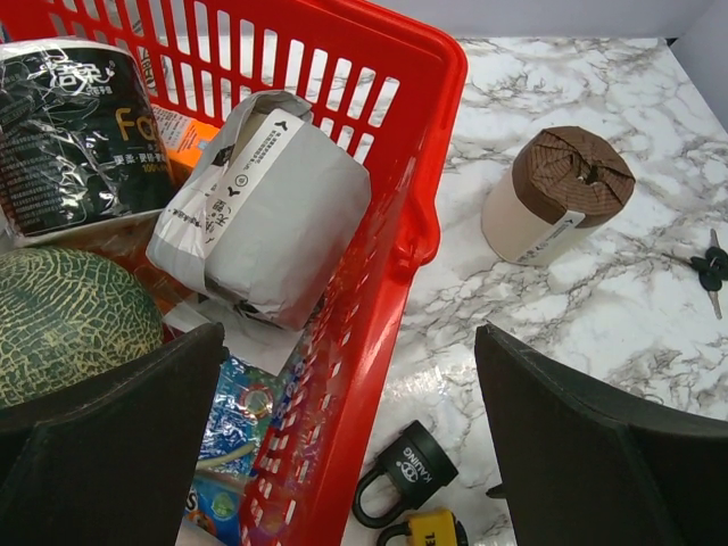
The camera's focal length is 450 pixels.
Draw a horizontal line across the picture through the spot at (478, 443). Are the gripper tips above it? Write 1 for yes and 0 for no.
1.
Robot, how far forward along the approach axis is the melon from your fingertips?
52 mm.
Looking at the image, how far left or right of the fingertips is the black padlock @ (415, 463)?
46 mm to the right.
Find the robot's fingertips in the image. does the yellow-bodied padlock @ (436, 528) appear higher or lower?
Lower.
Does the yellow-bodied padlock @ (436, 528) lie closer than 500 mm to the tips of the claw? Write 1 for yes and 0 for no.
1
